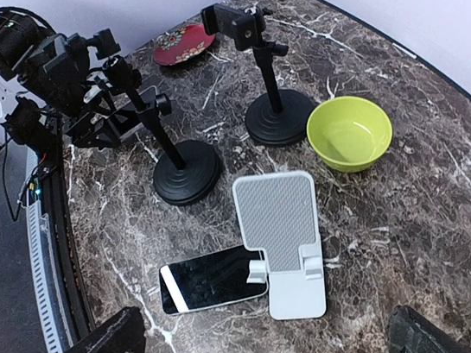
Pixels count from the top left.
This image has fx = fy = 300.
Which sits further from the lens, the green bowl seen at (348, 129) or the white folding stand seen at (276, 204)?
the green bowl
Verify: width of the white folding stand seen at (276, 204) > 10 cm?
no
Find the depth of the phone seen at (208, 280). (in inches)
approx. 14.0 in
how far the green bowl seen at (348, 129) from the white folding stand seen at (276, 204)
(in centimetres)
approx. 22.9 cm
